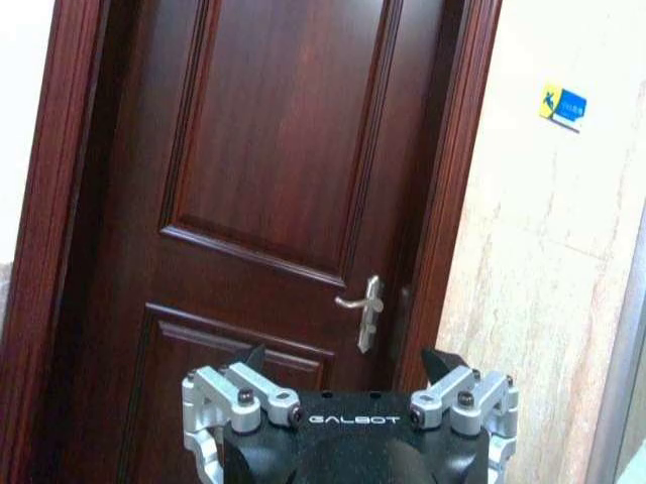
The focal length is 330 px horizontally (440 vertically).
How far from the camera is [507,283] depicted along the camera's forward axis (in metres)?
0.782

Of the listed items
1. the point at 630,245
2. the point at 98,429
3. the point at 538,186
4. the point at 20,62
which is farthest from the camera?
the point at 630,245

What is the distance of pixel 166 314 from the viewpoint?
28.89 inches

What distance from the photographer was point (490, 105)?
29.65 inches

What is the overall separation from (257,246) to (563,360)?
792mm

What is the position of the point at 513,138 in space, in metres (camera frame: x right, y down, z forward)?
(0.435, -0.191, 0.768)

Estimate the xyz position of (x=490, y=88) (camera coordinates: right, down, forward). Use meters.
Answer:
(0.372, -0.274, 0.752)

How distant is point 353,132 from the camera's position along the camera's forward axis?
2.618 feet

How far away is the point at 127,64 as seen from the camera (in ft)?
2.257

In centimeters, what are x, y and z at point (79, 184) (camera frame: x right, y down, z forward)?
(-46.8, -8.8, 61.0)

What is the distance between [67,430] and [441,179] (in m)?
0.913

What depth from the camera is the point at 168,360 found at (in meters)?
0.739

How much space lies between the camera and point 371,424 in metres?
0.133

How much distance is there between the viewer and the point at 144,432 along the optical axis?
2.428ft

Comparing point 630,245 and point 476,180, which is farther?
point 630,245

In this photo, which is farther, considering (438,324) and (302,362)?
(302,362)

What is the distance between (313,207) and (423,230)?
25.9cm

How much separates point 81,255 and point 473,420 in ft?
2.498

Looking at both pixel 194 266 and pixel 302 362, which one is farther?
pixel 302 362

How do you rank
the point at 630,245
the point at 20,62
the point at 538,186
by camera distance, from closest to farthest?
the point at 20,62, the point at 538,186, the point at 630,245

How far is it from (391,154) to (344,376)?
431mm

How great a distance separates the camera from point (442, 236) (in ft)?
2.377

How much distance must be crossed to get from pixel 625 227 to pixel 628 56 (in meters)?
0.320
